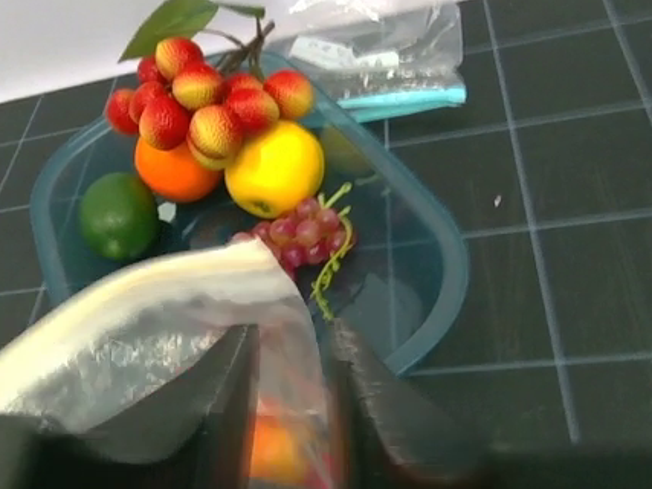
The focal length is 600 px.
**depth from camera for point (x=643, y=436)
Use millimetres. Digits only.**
344

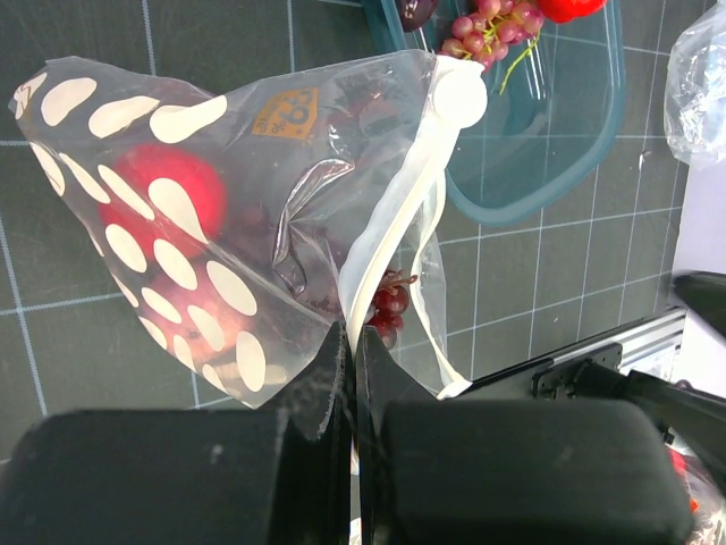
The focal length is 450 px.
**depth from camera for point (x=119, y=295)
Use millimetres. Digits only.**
326

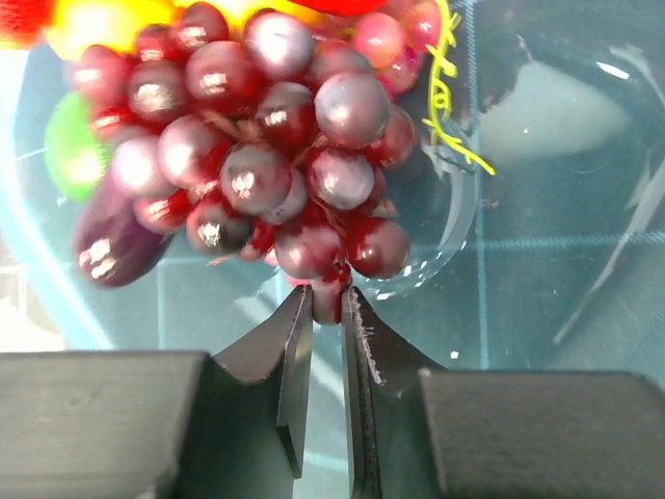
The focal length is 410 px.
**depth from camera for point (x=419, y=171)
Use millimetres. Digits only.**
184

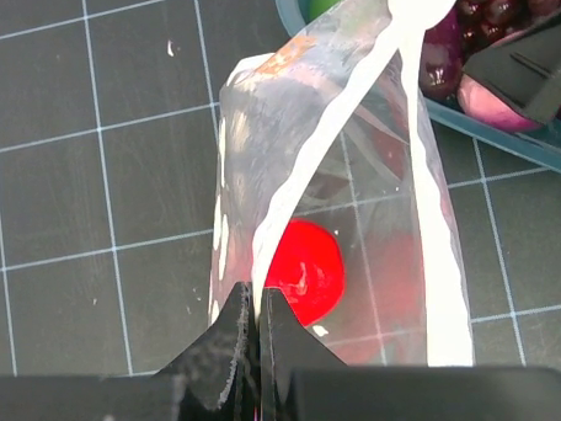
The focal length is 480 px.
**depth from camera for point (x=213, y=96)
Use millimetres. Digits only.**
422

